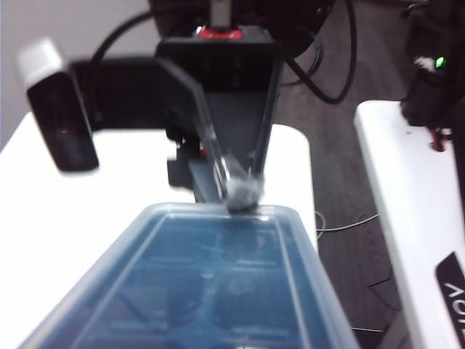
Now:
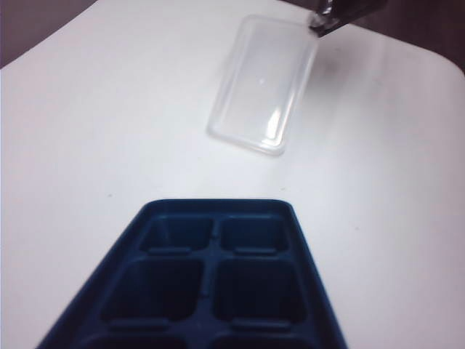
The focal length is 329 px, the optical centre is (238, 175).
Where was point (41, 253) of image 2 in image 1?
out of view
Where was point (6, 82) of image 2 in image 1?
out of view
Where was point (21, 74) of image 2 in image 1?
out of view
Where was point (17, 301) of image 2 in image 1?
out of view
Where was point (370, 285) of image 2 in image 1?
out of view
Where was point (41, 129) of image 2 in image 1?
out of view
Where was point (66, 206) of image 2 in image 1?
out of view
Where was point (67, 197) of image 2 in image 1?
out of view
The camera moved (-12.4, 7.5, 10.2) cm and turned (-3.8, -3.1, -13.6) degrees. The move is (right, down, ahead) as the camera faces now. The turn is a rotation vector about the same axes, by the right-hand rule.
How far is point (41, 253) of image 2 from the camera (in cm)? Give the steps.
Match in image 1: out of view, so can't triangulate
Depth ≈ 19.4 cm
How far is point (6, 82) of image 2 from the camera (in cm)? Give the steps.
Match in image 1: out of view, so can't triangulate
Depth ≈ 27.9 cm
